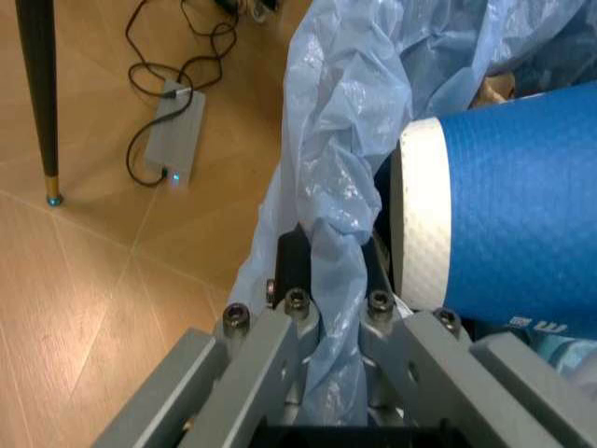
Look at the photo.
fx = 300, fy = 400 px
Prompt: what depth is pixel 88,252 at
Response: approximately 793 millimeters

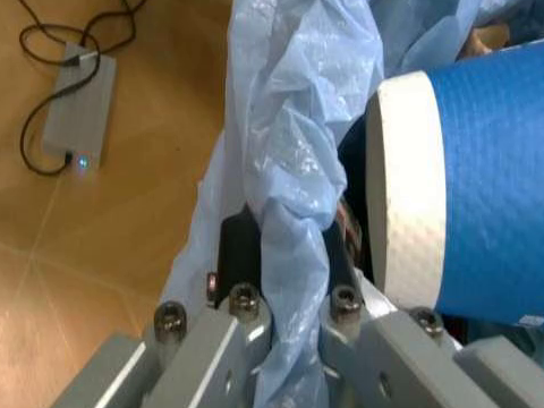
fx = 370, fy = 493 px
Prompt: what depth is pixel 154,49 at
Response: approximately 1144 millimeters

